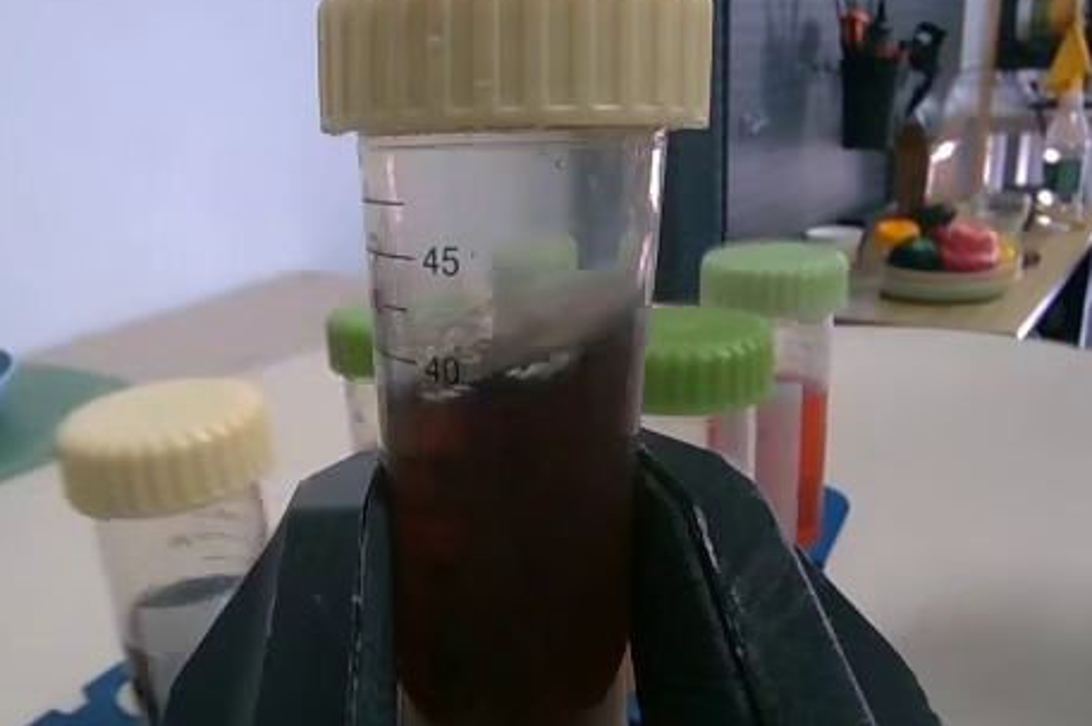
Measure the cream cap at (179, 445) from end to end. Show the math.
Physical span ≈ 3.4 cm
Opposite edges: (61, 465), (269, 430)
Span in pixels = √((269 - 61)² + (465 - 430)²) = 211 px
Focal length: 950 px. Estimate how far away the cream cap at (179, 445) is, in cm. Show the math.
Distance from the camera = focal length × physical span / span in pixels = 950 × 3.4 / 211 = 15.3 cm
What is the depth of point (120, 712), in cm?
19.9
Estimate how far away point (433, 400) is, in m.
0.081
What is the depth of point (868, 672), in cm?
6.3
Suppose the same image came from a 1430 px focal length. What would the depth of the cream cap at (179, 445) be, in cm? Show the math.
Distance from the camera = focal length × physical span / span in pixels = 1430 × 3.4 / 211 = 23.0 cm
